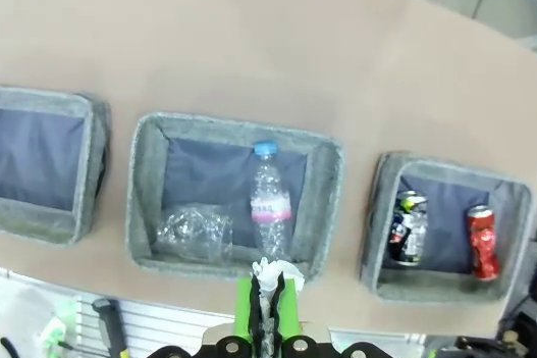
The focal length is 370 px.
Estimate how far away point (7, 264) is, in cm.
58.5
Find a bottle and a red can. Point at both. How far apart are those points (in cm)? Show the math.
Bottle: at (269, 194), depth: about 52.5 cm
Red can: at (480, 216), depth: about 54.6 cm
Offset in the image plane: about 37.0 cm
Depth offset = 54.6 - 52.5 = 2.1 cm
Total distance = sqrt(offset in the image plane^2 + depth offset^2) = sqrt(37.0^2 + 2.1^2) = 37.1 cm
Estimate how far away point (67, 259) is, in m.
0.585
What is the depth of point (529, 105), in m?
0.553
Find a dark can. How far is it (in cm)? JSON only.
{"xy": [408, 226], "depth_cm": 54.9}
